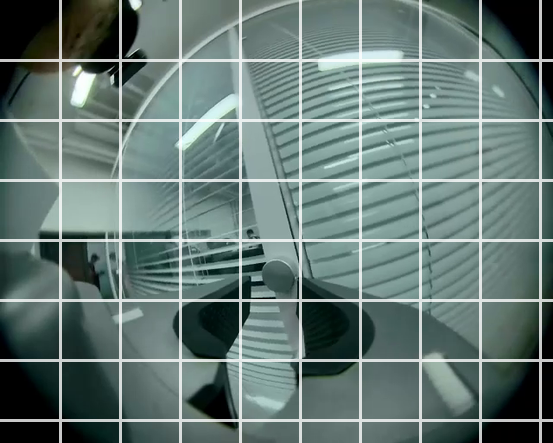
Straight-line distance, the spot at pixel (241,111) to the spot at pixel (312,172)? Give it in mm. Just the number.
140

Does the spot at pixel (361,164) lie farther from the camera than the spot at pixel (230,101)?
No

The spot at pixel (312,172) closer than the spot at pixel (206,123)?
Yes

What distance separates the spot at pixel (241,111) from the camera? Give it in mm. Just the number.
158

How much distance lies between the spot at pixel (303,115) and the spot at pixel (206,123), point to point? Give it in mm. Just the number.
217

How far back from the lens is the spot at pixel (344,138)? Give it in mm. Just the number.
140

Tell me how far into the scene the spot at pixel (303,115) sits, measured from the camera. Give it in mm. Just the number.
158

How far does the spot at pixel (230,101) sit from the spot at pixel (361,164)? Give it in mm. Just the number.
278

